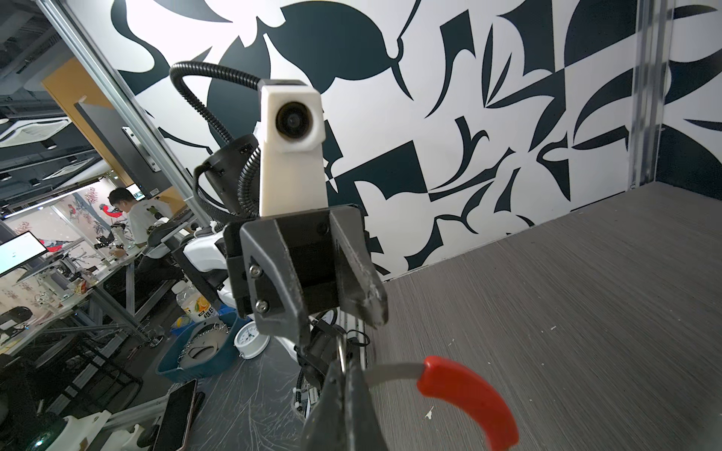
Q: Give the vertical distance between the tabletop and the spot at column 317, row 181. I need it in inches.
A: 16.0
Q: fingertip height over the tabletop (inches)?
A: 14.5
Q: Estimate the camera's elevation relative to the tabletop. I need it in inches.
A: 17.7
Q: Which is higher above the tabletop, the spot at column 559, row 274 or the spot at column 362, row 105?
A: spot at column 362, row 105
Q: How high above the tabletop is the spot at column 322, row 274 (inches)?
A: 13.8
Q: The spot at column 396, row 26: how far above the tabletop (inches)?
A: 19.4
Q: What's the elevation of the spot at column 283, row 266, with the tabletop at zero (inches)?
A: 15.4
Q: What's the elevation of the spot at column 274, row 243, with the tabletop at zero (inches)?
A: 15.7
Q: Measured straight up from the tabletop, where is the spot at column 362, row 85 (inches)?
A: 16.9
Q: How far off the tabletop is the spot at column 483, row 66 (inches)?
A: 14.1
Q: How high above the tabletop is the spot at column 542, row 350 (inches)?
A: 0.0
